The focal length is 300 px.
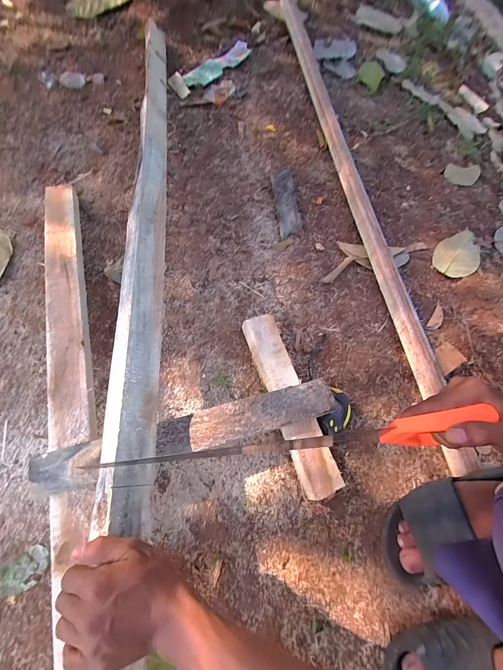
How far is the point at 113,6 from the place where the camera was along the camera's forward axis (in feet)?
3.341

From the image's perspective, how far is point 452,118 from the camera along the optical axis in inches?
44.31

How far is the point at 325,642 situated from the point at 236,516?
0.204m

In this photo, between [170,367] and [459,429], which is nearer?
[459,429]

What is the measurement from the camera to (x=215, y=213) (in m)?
0.713

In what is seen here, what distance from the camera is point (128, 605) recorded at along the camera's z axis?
0.285m

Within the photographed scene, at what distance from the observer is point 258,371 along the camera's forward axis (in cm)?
56.2

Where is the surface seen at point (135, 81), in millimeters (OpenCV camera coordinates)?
(-340, -742, 879)

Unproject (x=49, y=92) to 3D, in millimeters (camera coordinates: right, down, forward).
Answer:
(-568, -682, 845)

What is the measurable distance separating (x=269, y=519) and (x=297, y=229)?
593 mm

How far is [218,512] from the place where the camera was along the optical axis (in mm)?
481

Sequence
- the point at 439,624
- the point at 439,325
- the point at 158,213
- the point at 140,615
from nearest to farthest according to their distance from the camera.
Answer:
the point at 140,615 → the point at 439,624 → the point at 158,213 → the point at 439,325

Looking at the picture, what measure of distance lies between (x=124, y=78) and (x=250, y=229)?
662mm

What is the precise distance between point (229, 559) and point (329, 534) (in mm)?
161

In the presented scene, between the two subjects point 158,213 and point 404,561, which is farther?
point 158,213

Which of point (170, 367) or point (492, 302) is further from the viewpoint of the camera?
point (492, 302)

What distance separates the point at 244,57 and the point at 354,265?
83.7 centimetres

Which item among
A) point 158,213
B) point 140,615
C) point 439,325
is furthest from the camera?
point 439,325

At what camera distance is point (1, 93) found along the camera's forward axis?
0.823 metres

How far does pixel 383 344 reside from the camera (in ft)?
2.005

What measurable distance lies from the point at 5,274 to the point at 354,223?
0.787 meters

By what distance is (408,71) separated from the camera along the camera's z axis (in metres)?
1.142

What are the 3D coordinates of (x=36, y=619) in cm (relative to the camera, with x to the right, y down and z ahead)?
(-30.0, 39.9, 42.0)
